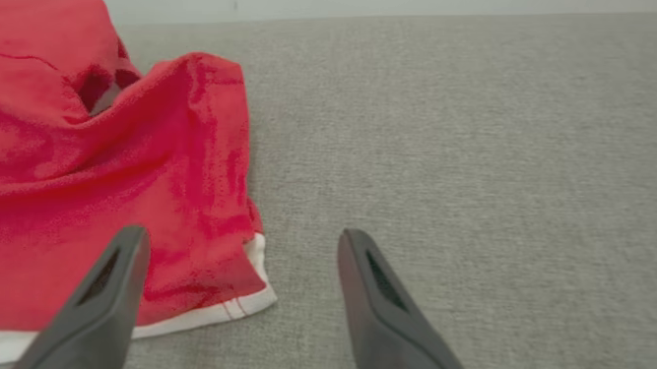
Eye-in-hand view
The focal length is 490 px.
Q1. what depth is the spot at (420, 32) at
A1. Close to 31.4cm.

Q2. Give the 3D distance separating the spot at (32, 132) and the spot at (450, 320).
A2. Straight line: 15.5cm.

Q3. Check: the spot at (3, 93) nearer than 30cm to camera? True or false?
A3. true

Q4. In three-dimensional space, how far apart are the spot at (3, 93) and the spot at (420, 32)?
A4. That's roughly 24.2cm.

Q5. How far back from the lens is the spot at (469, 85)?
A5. Close to 25.9cm.

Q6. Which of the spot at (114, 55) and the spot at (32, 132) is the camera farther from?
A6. My answer is the spot at (114, 55).

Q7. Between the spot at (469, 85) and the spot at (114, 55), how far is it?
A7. That's roughly 17.4cm.

